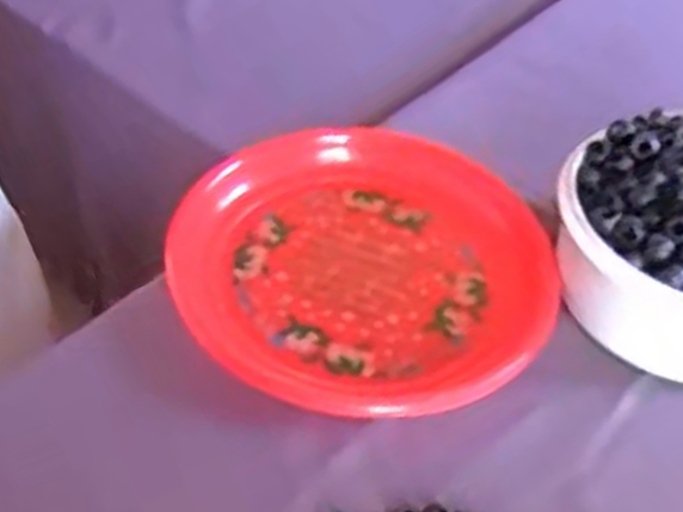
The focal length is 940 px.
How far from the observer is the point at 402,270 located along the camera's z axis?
621 mm

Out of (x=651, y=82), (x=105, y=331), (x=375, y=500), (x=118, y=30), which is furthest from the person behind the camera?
(x=118, y=30)

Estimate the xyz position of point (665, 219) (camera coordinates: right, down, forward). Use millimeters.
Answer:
(168, -20, 543)

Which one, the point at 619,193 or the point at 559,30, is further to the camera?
the point at 559,30

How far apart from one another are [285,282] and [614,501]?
0.724ft

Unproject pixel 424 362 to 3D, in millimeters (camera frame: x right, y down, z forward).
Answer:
(46, 62, 570)

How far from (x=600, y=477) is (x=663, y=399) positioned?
0.217ft

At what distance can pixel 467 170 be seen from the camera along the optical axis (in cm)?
65.0

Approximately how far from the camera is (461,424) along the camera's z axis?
53.2cm

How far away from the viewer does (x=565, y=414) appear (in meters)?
0.550

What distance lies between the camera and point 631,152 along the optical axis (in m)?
0.583

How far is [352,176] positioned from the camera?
0.668m

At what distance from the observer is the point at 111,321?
564mm

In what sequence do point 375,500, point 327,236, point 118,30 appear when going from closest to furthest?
point 375,500, point 327,236, point 118,30

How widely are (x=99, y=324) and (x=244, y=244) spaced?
0.113 meters

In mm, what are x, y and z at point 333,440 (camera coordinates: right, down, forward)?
(-6, 100, 520)

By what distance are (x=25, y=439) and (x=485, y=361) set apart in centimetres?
26.3

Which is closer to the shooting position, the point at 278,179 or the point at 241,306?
the point at 241,306

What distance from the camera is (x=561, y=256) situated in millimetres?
614

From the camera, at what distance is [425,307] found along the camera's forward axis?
23.64 inches

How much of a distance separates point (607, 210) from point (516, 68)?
26.4cm

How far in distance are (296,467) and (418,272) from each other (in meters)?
0.166
